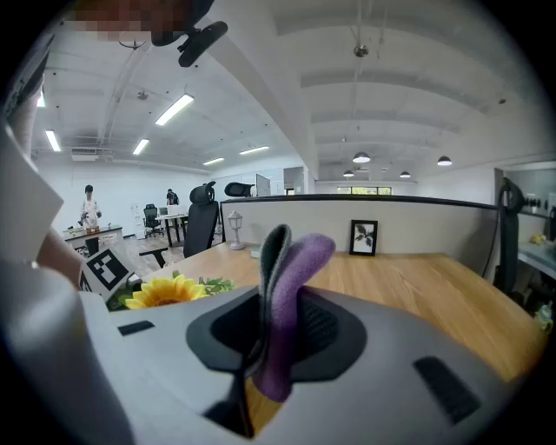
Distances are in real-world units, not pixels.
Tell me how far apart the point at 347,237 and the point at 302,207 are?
0.812 ft

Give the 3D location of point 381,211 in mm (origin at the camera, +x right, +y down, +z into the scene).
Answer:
(445, -35, 470)

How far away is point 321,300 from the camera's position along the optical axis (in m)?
0.07

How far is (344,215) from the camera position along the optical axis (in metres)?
0.53

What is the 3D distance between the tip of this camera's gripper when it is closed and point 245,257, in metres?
0.47

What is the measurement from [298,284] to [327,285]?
0.31 metres

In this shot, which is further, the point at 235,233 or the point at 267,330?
the point at 235,233

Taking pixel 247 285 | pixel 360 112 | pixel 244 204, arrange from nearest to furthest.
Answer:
pixel 247 285, pixel 244 204, pixel 360 112

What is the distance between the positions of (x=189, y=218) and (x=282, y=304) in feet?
3.96

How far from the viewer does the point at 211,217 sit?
0.79m

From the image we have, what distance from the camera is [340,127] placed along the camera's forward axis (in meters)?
3.36

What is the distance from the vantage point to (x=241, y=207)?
0.71m

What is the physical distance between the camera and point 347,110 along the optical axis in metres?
2.63

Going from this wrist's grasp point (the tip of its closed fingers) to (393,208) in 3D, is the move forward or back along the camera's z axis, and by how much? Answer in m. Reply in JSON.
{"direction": "forward", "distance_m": 0.344}

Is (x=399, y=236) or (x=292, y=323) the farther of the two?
(x=399, y=236)

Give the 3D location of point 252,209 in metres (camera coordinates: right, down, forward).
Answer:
(-0.135, -0.053, 0.690)

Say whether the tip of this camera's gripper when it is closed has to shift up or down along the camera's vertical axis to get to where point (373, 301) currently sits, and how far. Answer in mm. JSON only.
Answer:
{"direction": "down", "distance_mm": 146}

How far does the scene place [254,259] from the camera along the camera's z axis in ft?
1.73

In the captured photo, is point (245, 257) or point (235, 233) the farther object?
point (235, 233)

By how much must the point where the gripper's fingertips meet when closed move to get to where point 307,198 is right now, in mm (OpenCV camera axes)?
(146, -150, 477)

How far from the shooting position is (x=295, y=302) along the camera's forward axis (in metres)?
0.09

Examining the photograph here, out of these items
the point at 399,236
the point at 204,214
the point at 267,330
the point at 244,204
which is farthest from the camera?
the point at 204,214

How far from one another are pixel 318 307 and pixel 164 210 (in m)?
3.66

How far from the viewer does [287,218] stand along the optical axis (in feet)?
2.06

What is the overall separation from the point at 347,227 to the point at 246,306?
56.5cm

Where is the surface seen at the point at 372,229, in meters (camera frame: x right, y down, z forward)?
(0.400, 0.043, 0.480)

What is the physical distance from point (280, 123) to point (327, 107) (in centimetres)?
218.4
